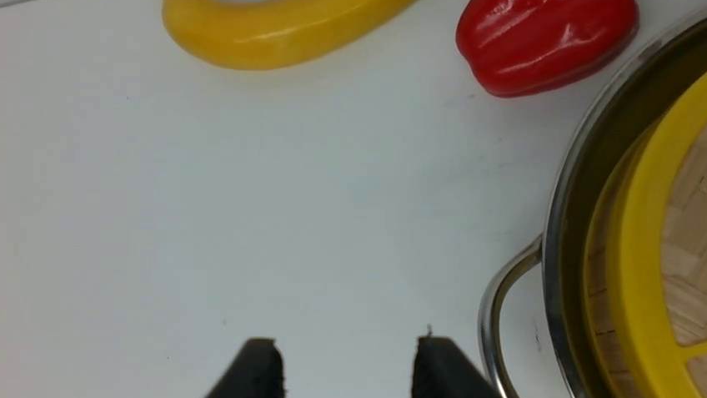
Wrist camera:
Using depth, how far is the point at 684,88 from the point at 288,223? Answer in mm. 212
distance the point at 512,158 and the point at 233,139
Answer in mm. 161
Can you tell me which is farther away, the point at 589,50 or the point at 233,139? point at 233,139
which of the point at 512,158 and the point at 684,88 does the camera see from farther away point at 512,158
